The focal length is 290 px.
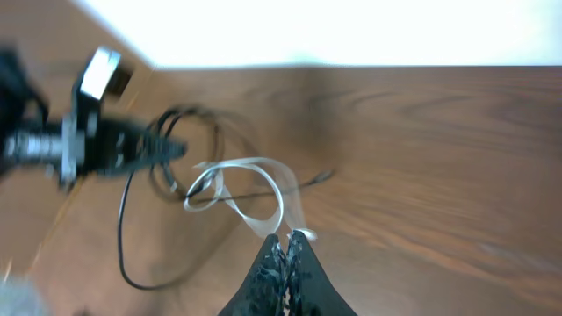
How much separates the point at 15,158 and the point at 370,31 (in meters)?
0.550

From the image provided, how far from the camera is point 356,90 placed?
0.593 meters

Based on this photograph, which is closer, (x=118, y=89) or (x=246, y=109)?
(x=118, y=89)

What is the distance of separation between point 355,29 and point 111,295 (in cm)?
78.5

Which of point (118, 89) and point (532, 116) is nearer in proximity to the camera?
point (118, 89)

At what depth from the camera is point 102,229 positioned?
2.558ft

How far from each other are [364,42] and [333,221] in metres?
0.350

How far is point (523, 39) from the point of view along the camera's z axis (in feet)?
1.394

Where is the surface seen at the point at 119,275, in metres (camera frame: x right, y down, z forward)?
(-0.378, 0.282, 0.674)

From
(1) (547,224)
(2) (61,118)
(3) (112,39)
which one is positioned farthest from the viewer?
(3) (112,39)

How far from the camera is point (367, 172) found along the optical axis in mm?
504

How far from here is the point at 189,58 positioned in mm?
927

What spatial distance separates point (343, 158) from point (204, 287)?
0.369 meters

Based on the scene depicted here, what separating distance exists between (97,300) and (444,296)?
28.93 inches

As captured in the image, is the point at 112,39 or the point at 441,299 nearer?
the point at 441,299

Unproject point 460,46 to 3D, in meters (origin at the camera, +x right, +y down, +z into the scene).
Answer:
(0.309, -0.186, 0.478)

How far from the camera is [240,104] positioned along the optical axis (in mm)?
742

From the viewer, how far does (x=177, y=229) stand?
652mm

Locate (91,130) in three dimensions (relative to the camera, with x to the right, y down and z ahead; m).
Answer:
(-0.185, -0.026, 0.280)

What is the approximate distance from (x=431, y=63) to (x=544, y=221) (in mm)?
316

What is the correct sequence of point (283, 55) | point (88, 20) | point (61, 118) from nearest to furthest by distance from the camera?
1. point (61, 118)
2. point (283, 55)
3. point (88, 20)

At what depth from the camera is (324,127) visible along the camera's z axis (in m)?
0.589

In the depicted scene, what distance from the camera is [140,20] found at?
837 millimetres
